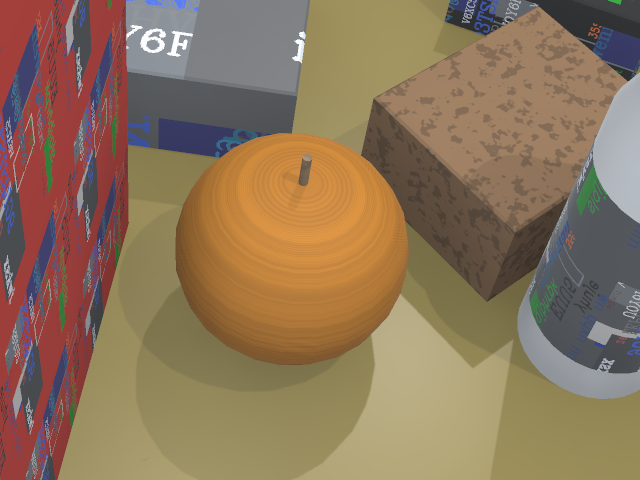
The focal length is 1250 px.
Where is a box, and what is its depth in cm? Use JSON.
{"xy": [492, 145], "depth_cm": 36.9}
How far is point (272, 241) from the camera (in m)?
0.317
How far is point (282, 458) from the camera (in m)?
0.343
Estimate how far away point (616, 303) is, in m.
0.329
